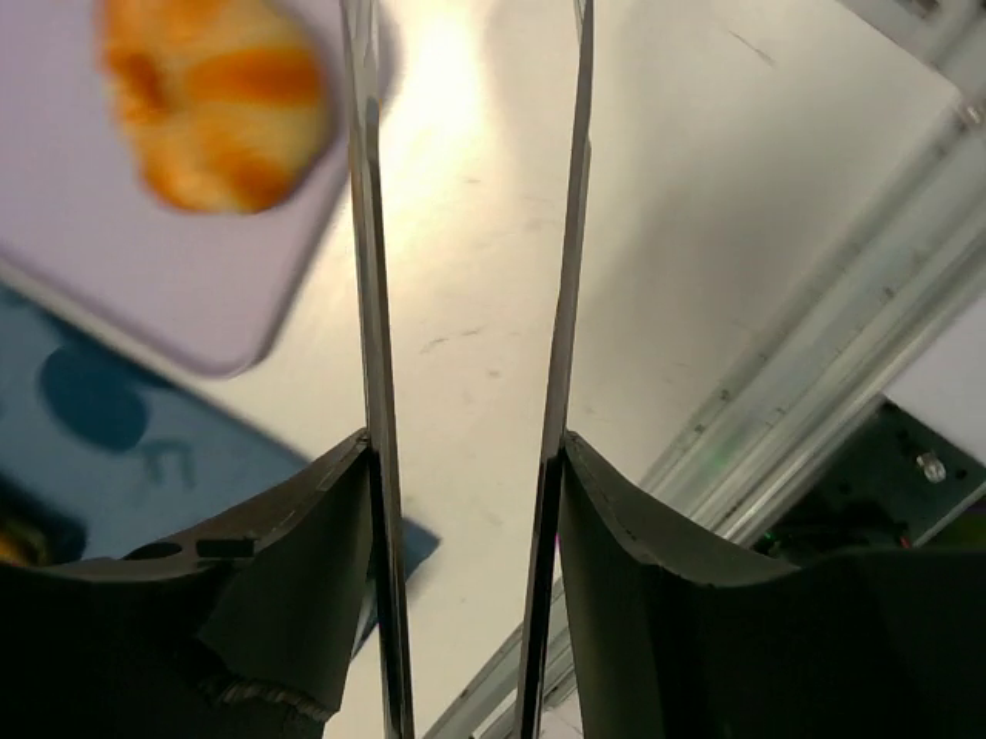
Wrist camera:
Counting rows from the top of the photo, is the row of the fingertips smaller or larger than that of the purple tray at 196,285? larger
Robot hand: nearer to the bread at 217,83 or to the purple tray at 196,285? the bread
